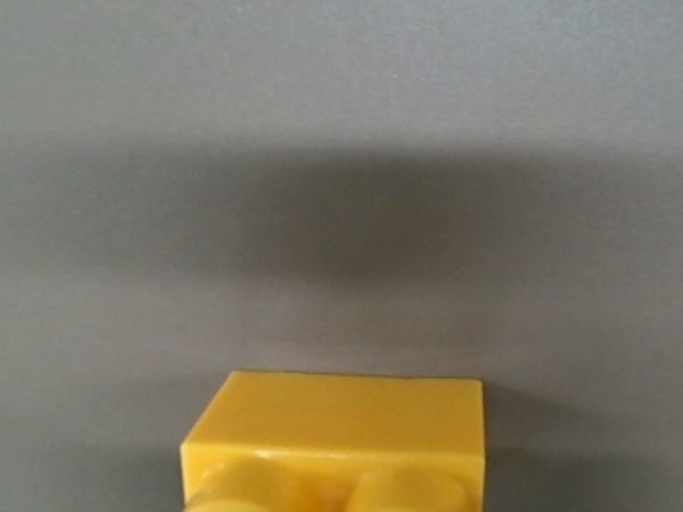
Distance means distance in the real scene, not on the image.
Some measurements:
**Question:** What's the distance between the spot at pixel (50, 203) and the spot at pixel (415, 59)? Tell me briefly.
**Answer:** ~9 centimetres

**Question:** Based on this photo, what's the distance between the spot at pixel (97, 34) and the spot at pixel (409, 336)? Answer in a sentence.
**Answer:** The distance is about 10 centimetres.

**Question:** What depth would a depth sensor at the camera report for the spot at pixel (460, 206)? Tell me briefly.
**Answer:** Close to 17 centimetres.

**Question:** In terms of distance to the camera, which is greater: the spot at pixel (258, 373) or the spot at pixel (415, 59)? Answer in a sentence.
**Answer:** It would be the spot at pixel (258, 373).

